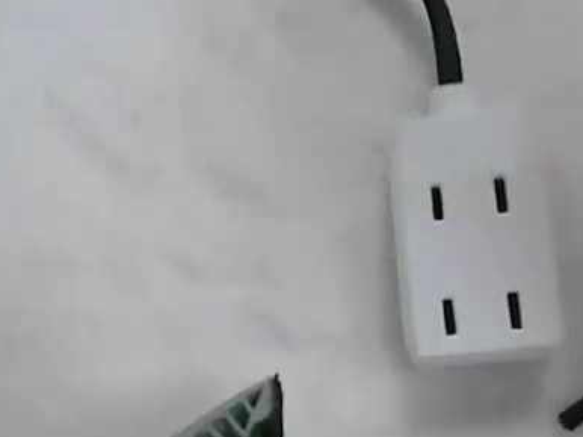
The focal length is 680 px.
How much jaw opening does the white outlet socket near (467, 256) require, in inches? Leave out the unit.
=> 1.3
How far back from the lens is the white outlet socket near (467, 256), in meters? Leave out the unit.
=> 0.146
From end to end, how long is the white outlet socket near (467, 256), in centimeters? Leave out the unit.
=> 6.2
